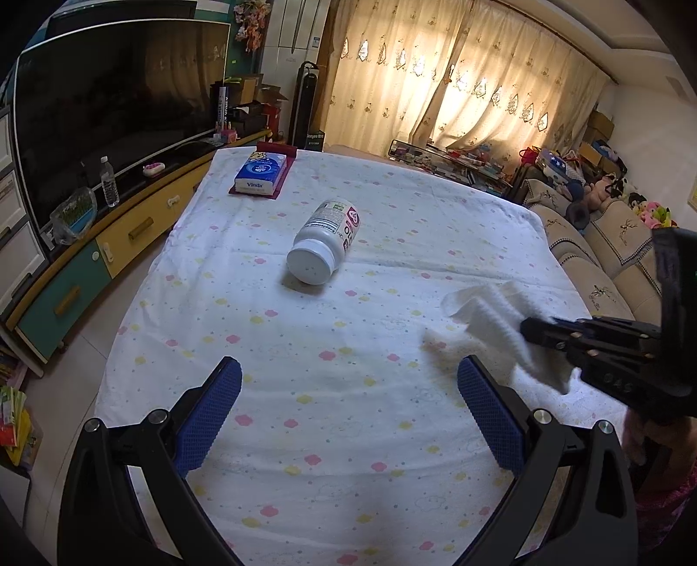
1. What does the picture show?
A living room seen past a gripper's two jaws, with a patterned white cloth covering a large surface and another gripper holding a white cloth on the right.
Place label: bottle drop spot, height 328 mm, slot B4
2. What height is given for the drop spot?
328 mm
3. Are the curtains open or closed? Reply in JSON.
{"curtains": "closed"}
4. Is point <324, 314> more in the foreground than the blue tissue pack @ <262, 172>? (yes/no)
Yes
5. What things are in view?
A TV, a cabinet, a tissue pack, a white bottle with a label, a white cloth, curtains, a sofa, a clear plastic bottle and grippers.
